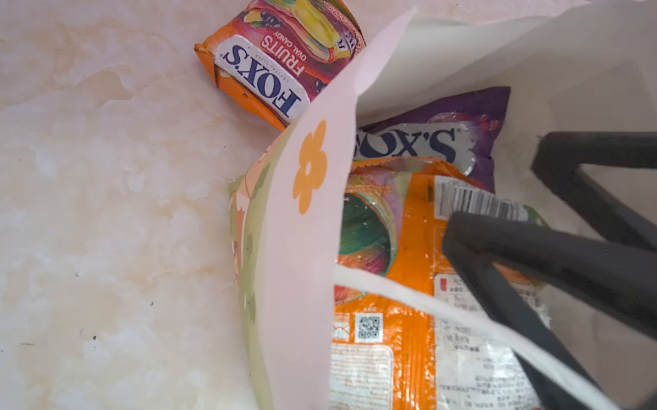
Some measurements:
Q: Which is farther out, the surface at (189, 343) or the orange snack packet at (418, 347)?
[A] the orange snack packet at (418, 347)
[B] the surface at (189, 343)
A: B
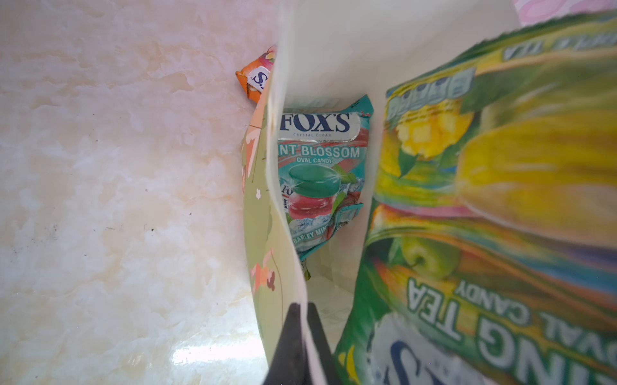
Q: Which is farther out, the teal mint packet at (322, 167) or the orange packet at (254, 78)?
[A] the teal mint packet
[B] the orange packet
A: B
